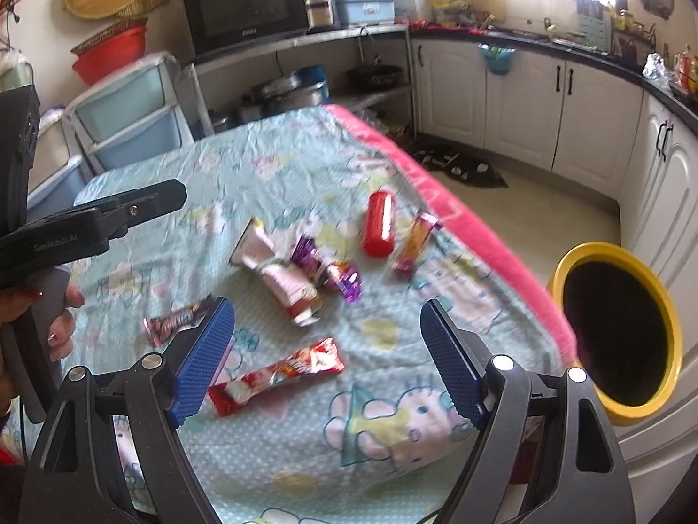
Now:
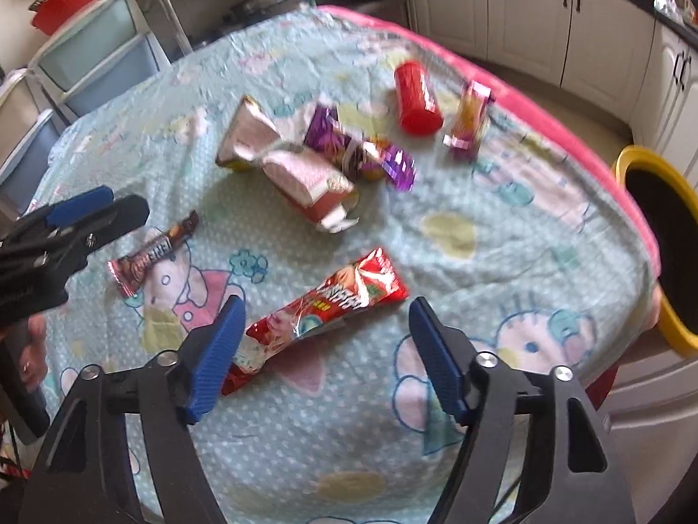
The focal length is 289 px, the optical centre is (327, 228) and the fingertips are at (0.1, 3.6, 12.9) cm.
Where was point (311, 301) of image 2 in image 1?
[282, 365]
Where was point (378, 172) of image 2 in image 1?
[336, 288]
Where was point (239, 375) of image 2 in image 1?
[233, 404]
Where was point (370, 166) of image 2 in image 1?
[331, 284]
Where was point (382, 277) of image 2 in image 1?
[328, 356]
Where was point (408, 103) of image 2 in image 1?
[370, 231]
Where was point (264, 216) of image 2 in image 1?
[259, 308]
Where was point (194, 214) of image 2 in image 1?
[210, 297]
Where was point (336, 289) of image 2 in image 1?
[297, 360]
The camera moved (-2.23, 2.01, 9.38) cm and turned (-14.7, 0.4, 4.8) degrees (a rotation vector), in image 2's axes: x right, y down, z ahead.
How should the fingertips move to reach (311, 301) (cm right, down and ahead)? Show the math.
In image 1: (282, 365)
Lens distortion: too large to triangulate
Depth: about 13.4 cm
Right of the camera = (x - centre x) * depth / focal length = (311 - 327) * 13.4 / 289 = -0.7 cm
Down from the camera = (y - centre y) * depth / focal length = (301 - 228) * 13.4 / 289 = 3.4 cm
Offset = (right, down, depth) - fingertips = (-0.7, 3.4, 13.4) - (0.1, 3.6, 12.9) = (-0.8, -0.2, 0.5) cm
Is that point where the fingertips would close? maybe
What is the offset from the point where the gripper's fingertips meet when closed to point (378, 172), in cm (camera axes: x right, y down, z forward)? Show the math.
In image 1: (336, 288)
Lens distortion: small
Corrected for the turn = (336, 288) rotated by (14.7, -0.4, -4.8) degrees = (336, 212)
Shift in x = 336 - 378 = -42 px
Pixels from centre = 336 - 327 = 9 px
Depth = (focal length * move right - pixels from centre * move ahead) / shift = (289 * (-2.23) - 9 * 9.38) / (-42) = (-644.47 - 84.42) / (-42) = -728.89 / (-42) = 17.4 cm
Right of the camera: about 3.2 cm
Down from the camera: about -3.4 cm
Offset = (right, down, depth) - fingertips = (3.2, -3.4, 17.4) - (0.1, 3.6, 12.9) = (3.1, -7.0, 4.5) cm
Is that point where the fingertips would close? no
